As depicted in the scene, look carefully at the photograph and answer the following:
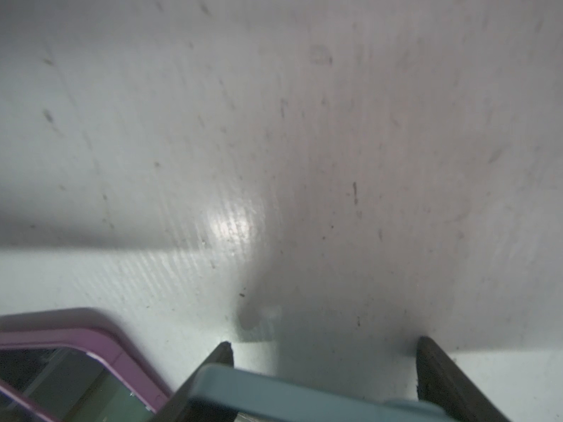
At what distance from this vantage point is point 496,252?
0.200 feet

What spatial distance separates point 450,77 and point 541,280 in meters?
0.065

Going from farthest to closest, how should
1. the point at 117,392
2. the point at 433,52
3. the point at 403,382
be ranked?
1. the point at 117,392
2. the point at 403,382
3. the point at 433,52

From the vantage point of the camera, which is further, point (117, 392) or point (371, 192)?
point (117, 392)

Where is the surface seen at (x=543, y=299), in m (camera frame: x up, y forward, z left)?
(-0.026, 0.063, -0.084)

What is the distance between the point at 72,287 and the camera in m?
0.102

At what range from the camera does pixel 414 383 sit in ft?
0.297

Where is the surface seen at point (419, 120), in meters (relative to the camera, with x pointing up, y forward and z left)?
(0.020, 0.053, -0.033)

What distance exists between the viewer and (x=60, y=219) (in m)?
0.087

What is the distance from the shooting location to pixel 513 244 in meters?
0.059

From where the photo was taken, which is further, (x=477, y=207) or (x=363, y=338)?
(x=363, y=338)

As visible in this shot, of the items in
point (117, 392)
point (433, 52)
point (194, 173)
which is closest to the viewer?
point (433, 52)

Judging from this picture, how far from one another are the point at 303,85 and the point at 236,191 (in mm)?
32

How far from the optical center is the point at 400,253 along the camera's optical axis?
68 mm

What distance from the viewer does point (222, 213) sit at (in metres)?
0.075

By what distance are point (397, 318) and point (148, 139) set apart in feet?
0.304

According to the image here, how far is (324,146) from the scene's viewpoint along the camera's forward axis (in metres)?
0.060

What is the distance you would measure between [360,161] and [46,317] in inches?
5.47

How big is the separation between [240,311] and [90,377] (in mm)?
80

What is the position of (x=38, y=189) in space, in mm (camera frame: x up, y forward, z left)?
(6, 84, 71)

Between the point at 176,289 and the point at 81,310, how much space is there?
0.046m

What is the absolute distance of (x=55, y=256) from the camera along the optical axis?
0.096 metres

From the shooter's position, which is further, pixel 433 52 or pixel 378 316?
pixel 378 316
